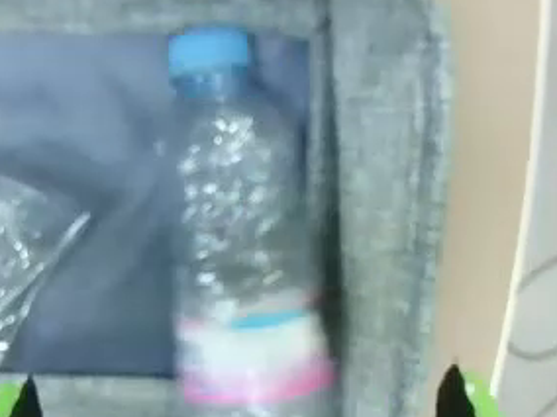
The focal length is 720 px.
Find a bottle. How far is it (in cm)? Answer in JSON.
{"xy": [252, 349], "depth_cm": 29.9}
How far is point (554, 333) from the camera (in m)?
1.302
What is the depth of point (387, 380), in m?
0.259
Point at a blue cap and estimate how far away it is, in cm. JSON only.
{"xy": [199, 49], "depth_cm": 28.3}
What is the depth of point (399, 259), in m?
0.251
